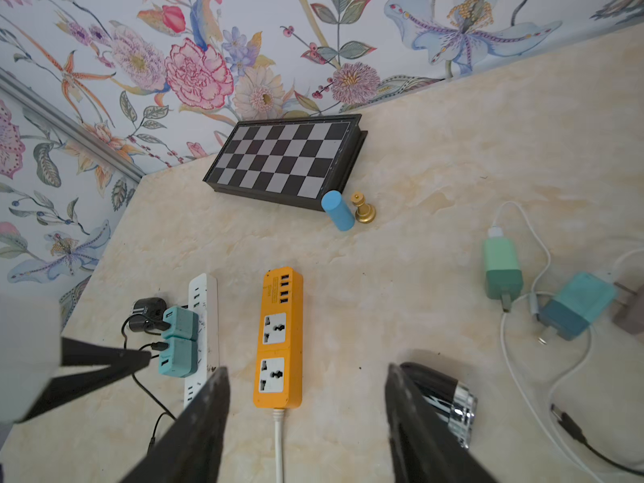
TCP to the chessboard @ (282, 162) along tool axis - 427mm
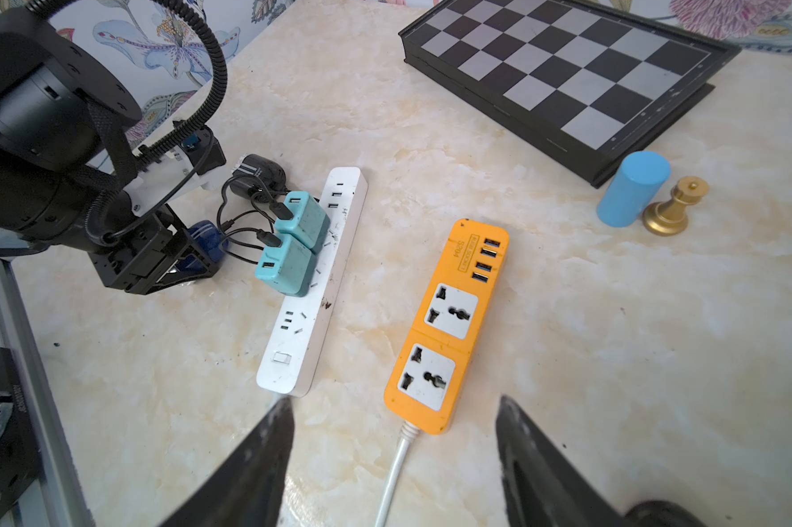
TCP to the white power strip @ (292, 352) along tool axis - 131mm
